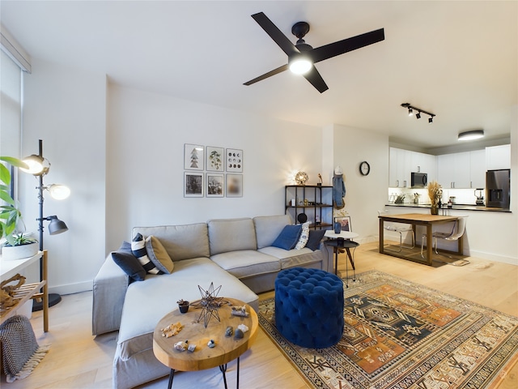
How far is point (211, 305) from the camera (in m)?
1.504
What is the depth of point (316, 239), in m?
3.244
